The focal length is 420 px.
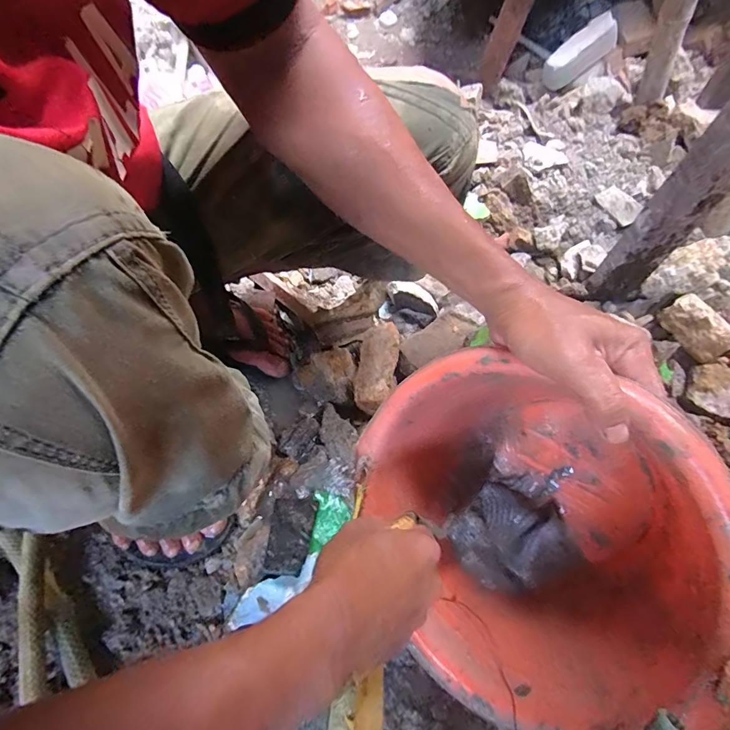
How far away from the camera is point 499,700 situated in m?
0.329

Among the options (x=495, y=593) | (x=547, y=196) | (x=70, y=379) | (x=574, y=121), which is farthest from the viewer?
(x=574, y=121)

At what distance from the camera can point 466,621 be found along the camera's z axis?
1.278ft

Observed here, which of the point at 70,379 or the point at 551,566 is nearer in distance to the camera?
the point at 70,379

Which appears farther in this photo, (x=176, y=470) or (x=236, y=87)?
(x=236, y=87)

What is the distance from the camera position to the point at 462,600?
40.6 cm

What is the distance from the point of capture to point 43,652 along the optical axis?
0.387 m

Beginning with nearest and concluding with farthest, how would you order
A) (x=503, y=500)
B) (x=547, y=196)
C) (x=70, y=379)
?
(x=70, y=379) < (x=503, y=500) < (x=547, y=196)

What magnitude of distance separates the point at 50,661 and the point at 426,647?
1.140 feet

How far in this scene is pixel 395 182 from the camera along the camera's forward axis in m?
0.292

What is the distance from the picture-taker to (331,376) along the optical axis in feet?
1.906

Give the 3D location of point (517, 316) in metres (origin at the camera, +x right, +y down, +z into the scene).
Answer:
(0.104, -0.033, 0.284)

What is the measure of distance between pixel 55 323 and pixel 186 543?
0.418 m

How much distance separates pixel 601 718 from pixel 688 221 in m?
0.569

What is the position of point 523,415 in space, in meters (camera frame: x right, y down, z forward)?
(0.185, 0.059, 0.484)

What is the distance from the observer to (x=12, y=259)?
0.101 m

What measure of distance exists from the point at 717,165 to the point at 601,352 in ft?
1.294

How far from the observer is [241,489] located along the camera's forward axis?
229 mm

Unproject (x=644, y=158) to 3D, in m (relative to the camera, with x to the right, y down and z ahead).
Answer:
(0.591, -0.437, 0.877)

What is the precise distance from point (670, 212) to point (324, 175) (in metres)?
0.483

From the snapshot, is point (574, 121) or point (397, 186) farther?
point (574, 121)

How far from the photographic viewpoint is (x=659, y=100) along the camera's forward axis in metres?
1.012

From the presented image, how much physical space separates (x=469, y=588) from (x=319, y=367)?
32.4 cm
